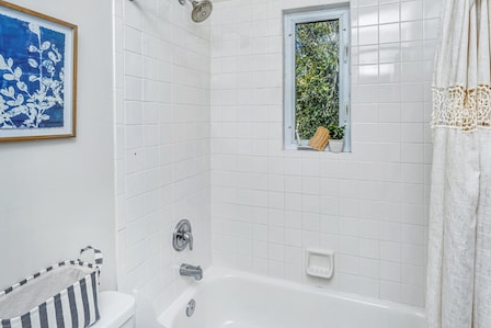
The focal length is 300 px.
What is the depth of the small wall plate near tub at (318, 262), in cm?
182.7
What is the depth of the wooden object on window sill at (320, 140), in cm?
185.2
